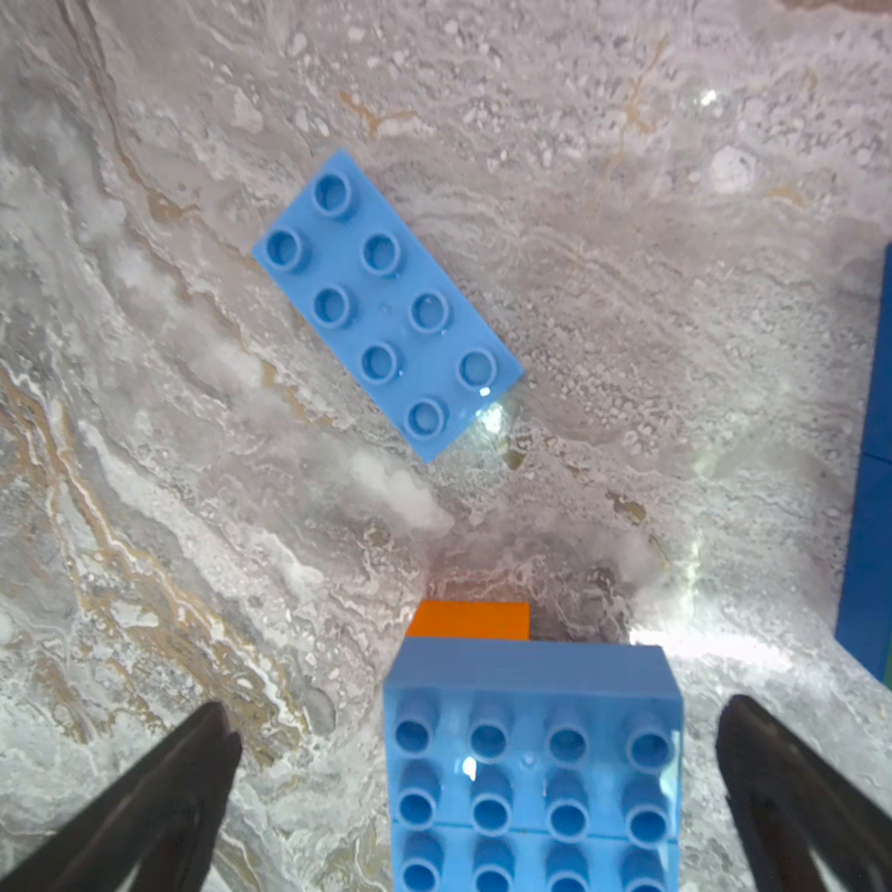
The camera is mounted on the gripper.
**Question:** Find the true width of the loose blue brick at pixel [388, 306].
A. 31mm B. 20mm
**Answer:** A.

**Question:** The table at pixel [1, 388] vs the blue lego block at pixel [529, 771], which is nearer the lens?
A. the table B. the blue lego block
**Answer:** B.

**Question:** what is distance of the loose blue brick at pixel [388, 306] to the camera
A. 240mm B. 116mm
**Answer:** B.

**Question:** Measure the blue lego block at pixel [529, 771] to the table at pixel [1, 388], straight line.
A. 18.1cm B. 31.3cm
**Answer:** A.

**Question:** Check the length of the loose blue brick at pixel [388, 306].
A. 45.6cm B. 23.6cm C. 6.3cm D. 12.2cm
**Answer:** C.

